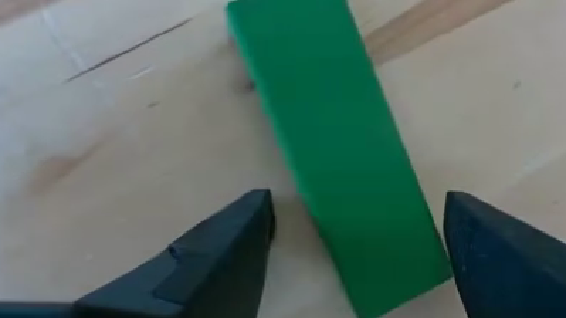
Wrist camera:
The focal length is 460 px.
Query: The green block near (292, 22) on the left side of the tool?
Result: Yes.
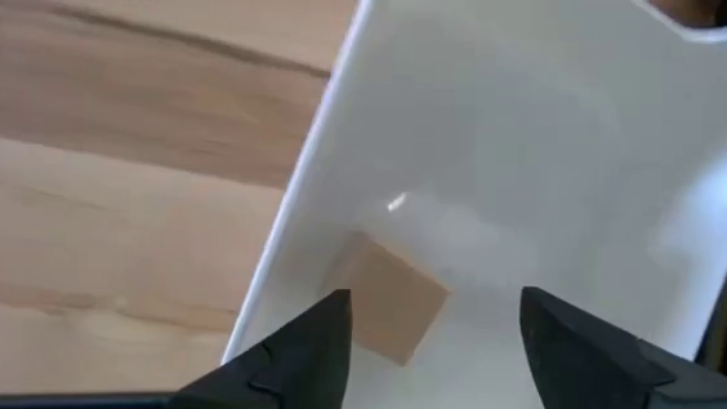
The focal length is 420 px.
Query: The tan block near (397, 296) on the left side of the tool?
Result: Yes.
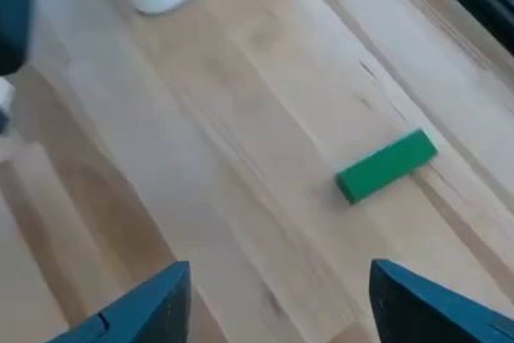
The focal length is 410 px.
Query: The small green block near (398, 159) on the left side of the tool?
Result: No.
